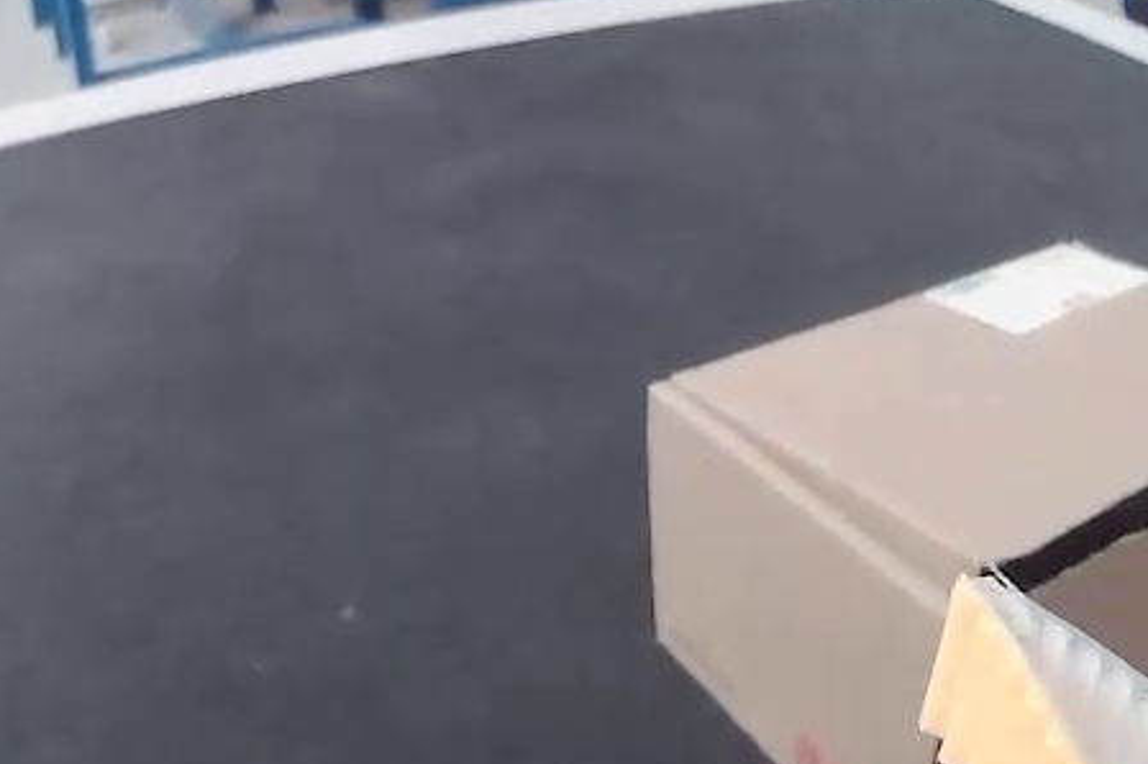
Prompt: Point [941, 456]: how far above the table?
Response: 4 inches.

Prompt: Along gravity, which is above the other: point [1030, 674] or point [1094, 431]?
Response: Point [1030, 674].

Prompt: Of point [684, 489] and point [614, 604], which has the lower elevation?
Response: Point [614, 604].

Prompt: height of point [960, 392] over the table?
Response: 4 inches.

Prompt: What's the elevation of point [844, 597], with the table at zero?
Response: 3 inches.

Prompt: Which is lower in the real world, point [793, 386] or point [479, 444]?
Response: Point [479, 444].

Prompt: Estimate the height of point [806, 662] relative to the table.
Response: 2 inches.

